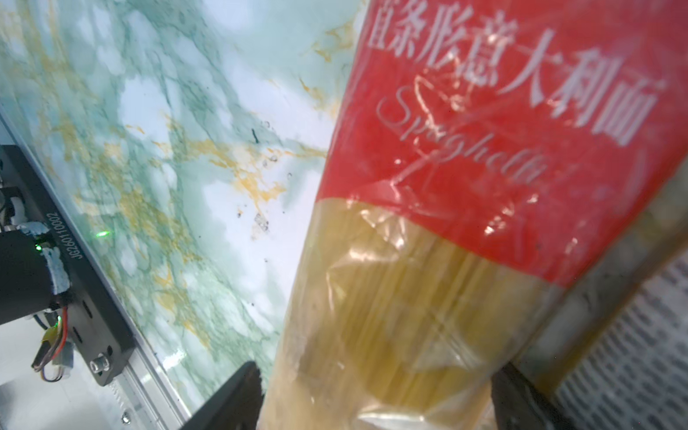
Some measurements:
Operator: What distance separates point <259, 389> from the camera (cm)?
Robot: approximately 10.1 centimeters
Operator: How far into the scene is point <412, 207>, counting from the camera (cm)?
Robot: approximately 7.0 centimeters
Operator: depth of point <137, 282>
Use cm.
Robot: approximately 22.6 centimeters
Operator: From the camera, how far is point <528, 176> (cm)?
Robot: approximately 5.7 centimeters
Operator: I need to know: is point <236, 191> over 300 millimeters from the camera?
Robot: no
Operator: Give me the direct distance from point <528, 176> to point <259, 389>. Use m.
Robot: approximately 0.099 meters
